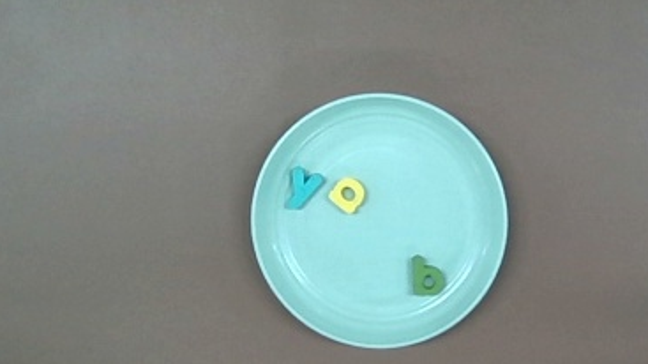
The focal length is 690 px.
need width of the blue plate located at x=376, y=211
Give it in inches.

7.9 inches.

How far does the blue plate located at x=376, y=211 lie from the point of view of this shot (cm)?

54.8 centimetres.

